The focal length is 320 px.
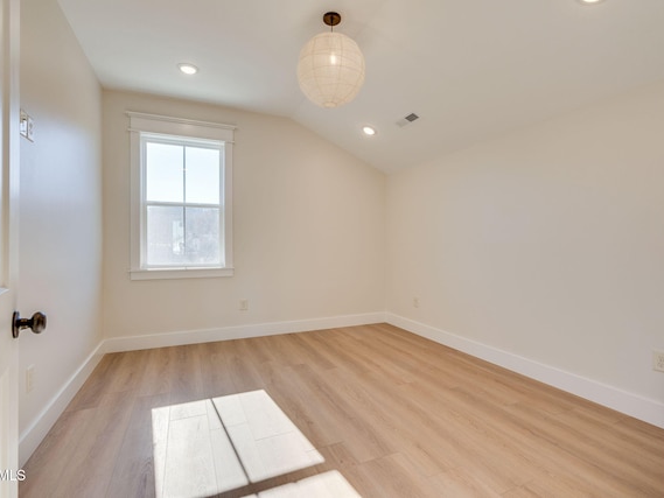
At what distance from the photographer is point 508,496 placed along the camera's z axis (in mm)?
1403

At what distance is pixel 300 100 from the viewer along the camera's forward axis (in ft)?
11.3

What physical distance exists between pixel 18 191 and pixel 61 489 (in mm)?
1419

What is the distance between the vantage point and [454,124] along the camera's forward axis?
2.95m

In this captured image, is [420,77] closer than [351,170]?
Yes

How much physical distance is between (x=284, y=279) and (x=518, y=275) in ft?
8.20

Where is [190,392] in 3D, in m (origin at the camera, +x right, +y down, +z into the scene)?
(-1.05, 1.07, 2.42)

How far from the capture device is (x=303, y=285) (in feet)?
13.3

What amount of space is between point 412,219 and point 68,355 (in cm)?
349

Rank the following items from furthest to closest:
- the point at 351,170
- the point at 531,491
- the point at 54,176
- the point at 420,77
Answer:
the point at 351,170 > the point at 420,77 > the point at 54,176 > the point at 531,491

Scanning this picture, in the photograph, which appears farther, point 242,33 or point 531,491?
point 242,33

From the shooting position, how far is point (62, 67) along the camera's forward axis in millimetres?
2183

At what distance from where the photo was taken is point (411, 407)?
2.16 meters

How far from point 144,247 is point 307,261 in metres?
1.79

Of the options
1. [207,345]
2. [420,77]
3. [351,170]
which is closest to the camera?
[420,77]

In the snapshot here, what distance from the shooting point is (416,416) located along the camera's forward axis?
2050 millimetres

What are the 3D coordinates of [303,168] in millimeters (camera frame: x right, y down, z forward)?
(-346, -1002, 4042)

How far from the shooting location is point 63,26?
7.24 feet

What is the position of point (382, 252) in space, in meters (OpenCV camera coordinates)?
(0.70, 0.05, 4.52)

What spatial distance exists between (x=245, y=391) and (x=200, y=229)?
76.6 inches

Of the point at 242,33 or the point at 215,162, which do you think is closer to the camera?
the point at 242,33

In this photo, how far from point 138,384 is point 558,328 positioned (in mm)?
3272

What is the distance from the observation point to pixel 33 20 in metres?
1.75
